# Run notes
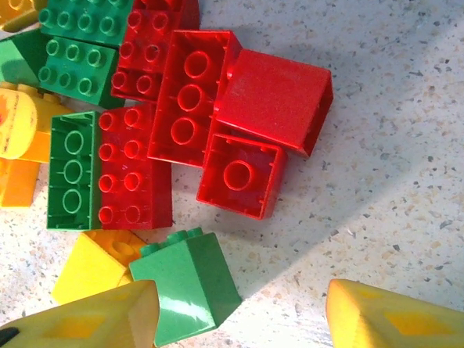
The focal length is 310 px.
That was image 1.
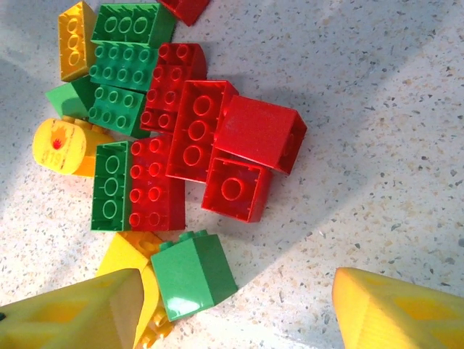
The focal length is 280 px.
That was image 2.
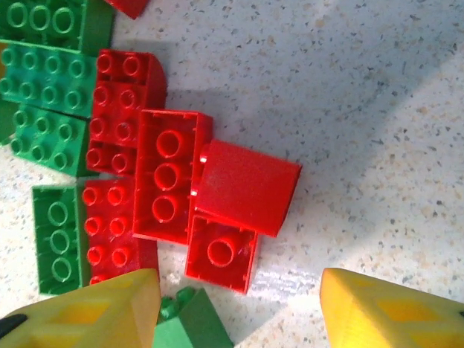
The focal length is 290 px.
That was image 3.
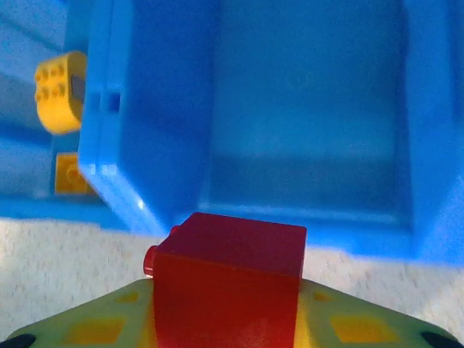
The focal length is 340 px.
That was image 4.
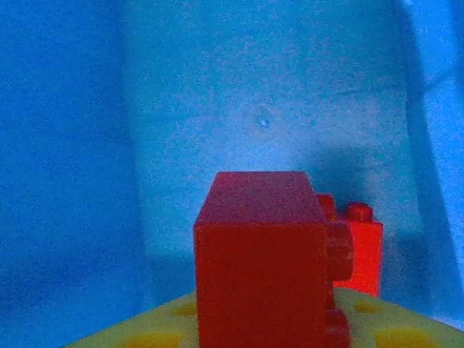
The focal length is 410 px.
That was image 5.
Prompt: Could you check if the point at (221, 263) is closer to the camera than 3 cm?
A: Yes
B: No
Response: B

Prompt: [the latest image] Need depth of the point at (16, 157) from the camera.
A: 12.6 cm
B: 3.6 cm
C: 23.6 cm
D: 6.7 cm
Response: A

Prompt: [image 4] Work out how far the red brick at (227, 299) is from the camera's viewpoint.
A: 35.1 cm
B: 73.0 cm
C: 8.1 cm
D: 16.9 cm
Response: C

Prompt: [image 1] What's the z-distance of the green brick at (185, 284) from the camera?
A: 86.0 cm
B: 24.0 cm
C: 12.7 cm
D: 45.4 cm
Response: C

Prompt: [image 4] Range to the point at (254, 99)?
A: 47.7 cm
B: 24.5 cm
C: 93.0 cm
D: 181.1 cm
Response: B

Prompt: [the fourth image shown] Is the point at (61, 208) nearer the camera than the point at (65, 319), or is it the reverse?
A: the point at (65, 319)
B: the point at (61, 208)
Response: A

